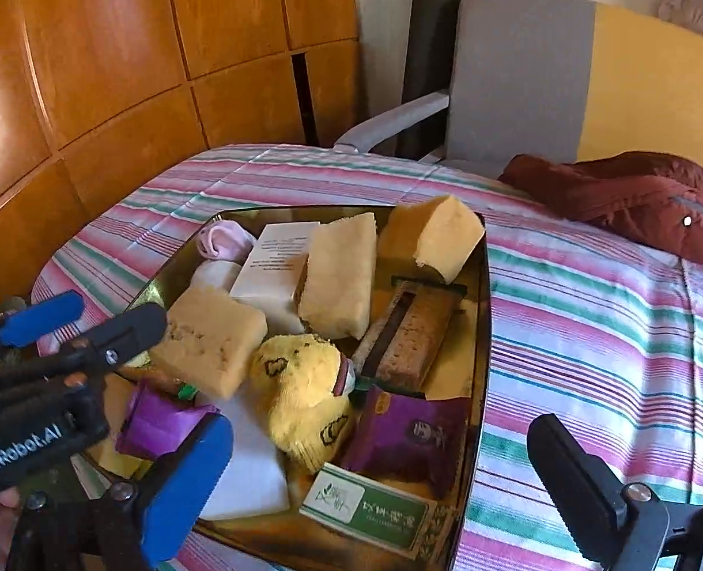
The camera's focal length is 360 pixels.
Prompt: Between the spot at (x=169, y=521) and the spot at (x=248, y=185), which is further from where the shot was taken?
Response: The spot at (x=248, y=185) is farther.

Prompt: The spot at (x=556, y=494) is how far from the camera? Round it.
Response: Close to 3 in.

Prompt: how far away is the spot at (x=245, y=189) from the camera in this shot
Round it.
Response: About 20 in.

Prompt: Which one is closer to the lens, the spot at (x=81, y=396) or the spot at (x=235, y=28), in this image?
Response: Pretty sure it's the spot at (x=81, y=396).

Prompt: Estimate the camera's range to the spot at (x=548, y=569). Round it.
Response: Approximately 5 in.

